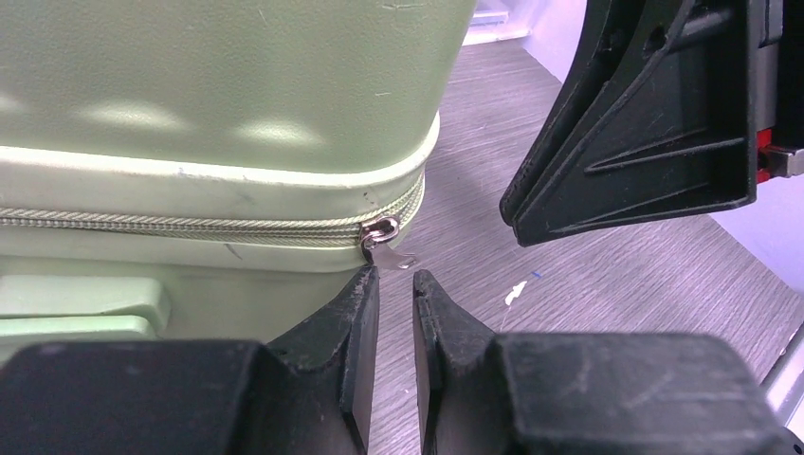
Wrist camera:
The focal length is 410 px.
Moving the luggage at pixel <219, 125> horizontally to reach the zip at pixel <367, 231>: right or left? right
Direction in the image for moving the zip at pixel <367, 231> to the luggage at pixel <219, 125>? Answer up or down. up
